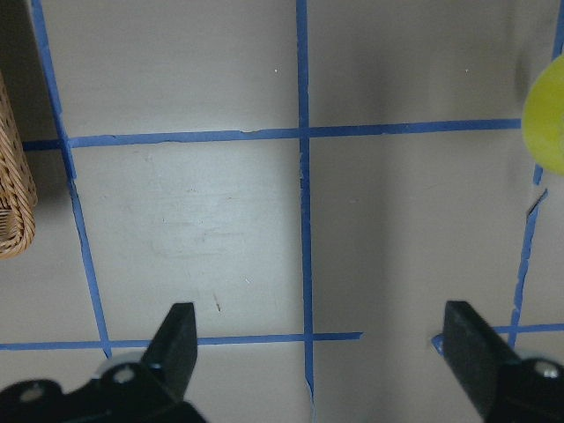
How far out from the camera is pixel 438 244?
44.8cm

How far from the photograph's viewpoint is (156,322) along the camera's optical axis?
0.479m

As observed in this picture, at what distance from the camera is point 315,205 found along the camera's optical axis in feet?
1.423

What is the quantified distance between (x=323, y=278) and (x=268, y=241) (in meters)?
0.076

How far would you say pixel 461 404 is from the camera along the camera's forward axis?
520mm

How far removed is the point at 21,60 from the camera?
385 millimetres

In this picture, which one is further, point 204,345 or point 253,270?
point 204,345

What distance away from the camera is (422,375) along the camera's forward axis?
19.90 inches

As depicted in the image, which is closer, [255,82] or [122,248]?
[255,82]

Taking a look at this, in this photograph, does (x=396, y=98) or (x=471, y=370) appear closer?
(x=471, y=370)

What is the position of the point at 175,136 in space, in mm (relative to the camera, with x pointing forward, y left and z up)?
(409, 113, 73)

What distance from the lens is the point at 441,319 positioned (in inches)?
18.86

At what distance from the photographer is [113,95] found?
0.396 metres

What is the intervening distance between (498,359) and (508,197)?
1.222ft

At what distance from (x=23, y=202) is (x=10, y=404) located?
0.332 metres

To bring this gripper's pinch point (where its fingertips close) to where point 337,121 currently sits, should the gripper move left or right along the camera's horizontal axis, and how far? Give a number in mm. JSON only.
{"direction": "right", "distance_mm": 36}

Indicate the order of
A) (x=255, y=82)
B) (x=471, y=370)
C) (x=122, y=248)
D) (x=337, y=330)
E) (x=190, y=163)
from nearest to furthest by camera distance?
1. (x=471, y=370)
2. (x=255, y=82)
3. (x=190, y=163)
4. (x=122, y=248)
5. (x=337, y=330)

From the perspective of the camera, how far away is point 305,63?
38.7 centimetres

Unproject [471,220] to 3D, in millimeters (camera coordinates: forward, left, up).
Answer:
(439, -194, -11)

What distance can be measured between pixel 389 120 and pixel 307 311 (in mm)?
230

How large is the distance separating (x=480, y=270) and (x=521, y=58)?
0.727 ft

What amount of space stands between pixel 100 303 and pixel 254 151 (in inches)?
9.92

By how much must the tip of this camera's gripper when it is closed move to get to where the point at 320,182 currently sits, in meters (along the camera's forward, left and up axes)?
(0.266, -0.021, 0.067)

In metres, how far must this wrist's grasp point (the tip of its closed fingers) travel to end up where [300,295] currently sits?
0.315

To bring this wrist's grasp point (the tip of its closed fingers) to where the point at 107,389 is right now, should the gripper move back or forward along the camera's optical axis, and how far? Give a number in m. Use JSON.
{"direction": "back", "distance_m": 0.067}

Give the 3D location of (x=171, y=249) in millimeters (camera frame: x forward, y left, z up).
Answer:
(449, 128, -43)

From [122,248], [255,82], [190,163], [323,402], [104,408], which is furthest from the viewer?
[323,402]
